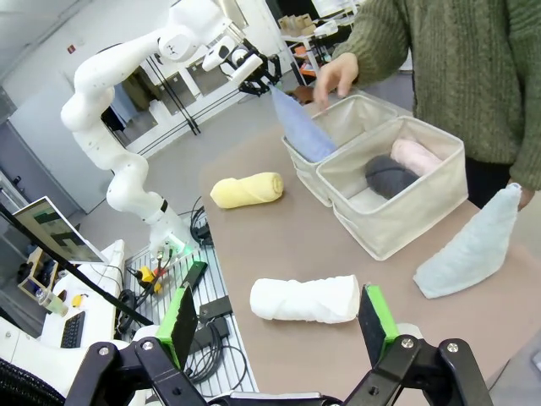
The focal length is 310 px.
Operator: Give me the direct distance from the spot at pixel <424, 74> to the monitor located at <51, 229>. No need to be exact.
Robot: Roughly 136 centimetres.
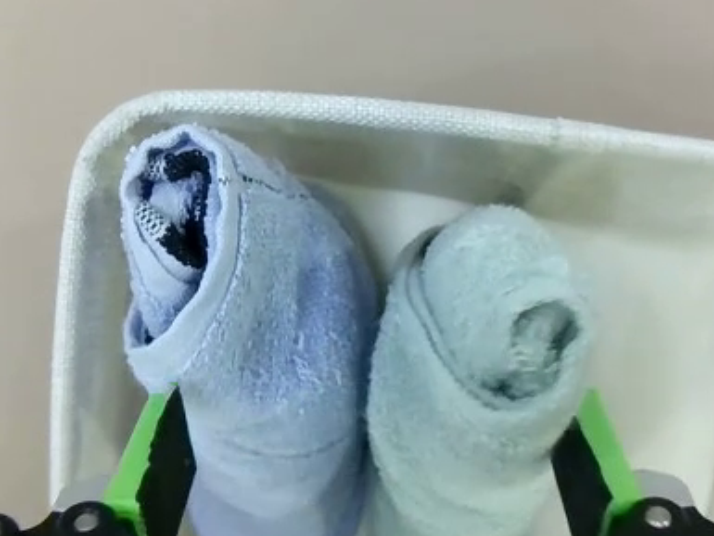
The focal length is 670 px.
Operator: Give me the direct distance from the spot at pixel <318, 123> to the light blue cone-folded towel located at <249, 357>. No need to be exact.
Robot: Roughly 7 centimetres.
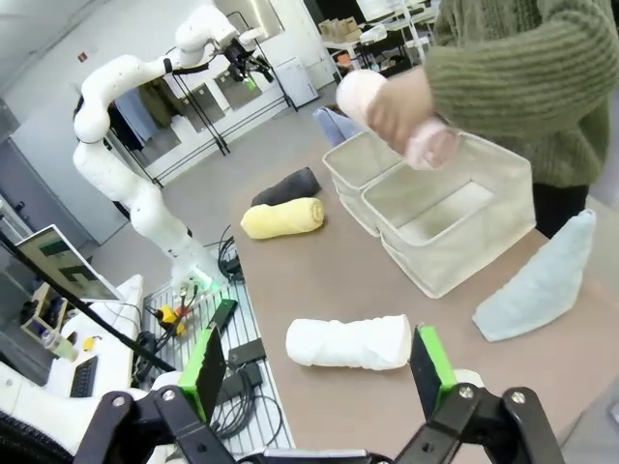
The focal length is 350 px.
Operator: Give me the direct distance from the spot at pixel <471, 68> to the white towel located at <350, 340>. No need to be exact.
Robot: Roughly 42 centimetres.
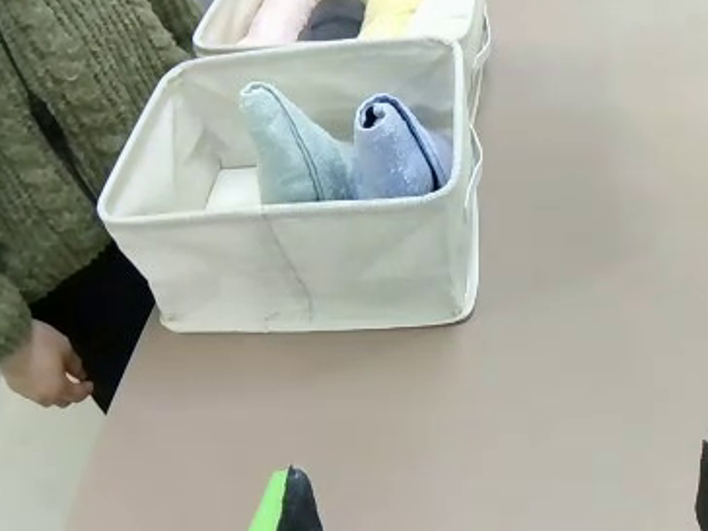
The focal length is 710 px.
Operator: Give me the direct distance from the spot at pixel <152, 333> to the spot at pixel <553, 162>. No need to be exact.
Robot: Roughly 42 centimetres.
